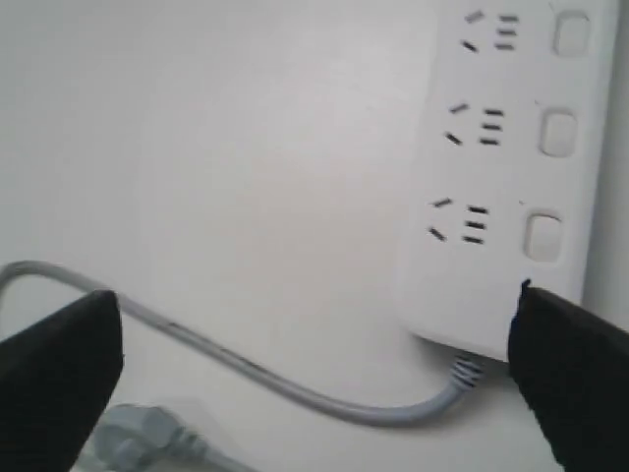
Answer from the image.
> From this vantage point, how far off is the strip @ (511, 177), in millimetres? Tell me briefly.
Roughly 201 mm from the viewpoint.
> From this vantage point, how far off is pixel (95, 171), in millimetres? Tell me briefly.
Roughly 332 mm from the viewpoint.
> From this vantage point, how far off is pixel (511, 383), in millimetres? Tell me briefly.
Roughly 213 mm from the viewpoint.
